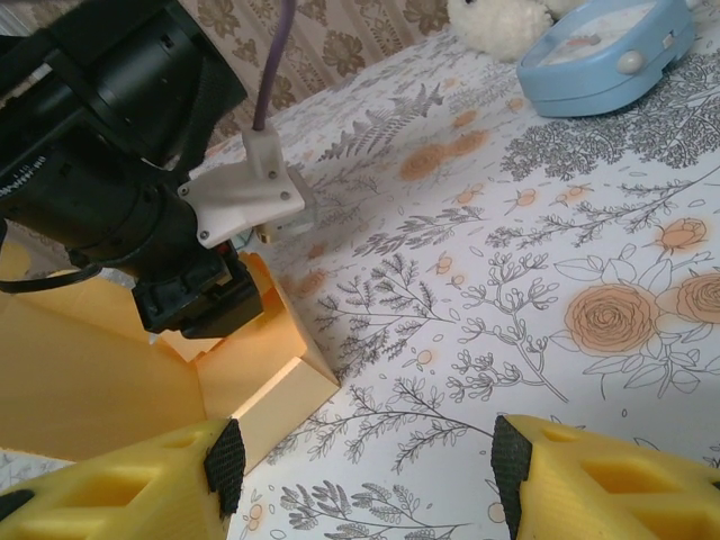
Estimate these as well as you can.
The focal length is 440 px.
Judging from the image, how far is the blue case at (608,52) from the white plush toy at (505,23)?
Answer:
5.7 inches.
What's the depth to the surface at (361,260)?
Answer:
13.5 inches.
how far is it the surface at (344,221) to the surface at (557,467)
Answer:
13.3 inches.
For this photo, is the white plush toy at (505,23) or the surface at (556,177) closer to the camera?
Answer:
The surface at (556,177).
From the surface at (556,177), how far is the surface at (361,260)?
Answer:
5.9 inches.
Kindly provide the distance between the surface at (403,449) and the surface at (167,324).
Answer:
6.3 inches.
Depth ordering question: the blue case at (608,52) in front of the surface at (557,467) relative to the camera? Write 1 for yes and 0 for no.
Answer:
0
